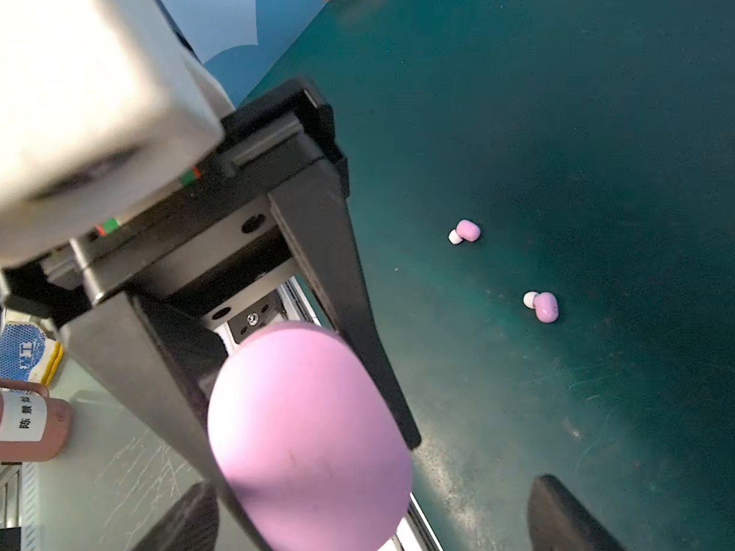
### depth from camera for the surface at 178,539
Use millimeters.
approx. 78 mm

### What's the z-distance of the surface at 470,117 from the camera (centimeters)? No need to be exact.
approx. 42 cm

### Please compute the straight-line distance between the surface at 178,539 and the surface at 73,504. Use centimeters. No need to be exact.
approx. 60 cm

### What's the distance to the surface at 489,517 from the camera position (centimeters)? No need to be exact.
approx. 29 cm

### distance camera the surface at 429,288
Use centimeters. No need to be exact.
approx. 37 cm

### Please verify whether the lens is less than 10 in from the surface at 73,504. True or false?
false

